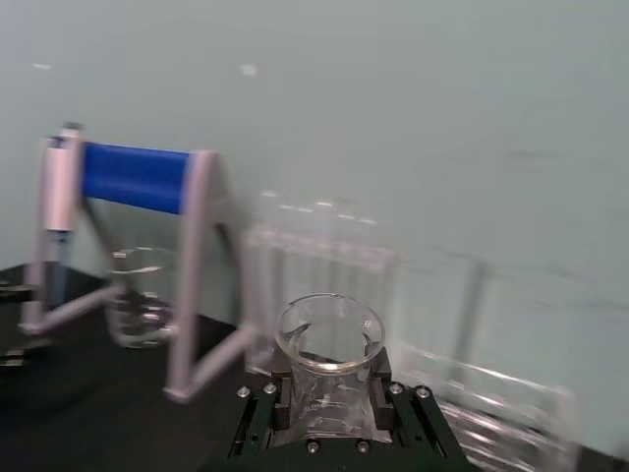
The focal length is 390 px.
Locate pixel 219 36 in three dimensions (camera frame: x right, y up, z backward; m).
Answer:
(-0.109, 0.235, -0.453)

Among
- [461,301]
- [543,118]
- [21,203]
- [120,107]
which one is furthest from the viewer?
[21,203]

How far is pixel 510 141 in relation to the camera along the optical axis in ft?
1.12

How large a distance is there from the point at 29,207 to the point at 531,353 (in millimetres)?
891

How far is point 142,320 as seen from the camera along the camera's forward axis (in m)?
0.52

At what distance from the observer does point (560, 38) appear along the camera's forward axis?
30.6 centimetres

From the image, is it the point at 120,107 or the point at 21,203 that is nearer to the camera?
the point at 120,107

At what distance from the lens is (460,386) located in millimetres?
417

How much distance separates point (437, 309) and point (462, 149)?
0.17 meters

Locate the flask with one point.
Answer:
[328,338]

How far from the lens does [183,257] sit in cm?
41.2

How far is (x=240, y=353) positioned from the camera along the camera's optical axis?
20.05 inches

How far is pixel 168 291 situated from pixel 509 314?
42.6cm

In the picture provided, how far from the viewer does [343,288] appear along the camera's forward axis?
1.522 feet

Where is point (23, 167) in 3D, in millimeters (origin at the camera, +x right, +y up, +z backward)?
(-558, 132, -740)

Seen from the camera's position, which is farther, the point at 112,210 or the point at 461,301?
the point at 112,210

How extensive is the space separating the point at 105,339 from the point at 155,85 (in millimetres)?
358

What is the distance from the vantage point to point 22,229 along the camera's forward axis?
31.89 inches
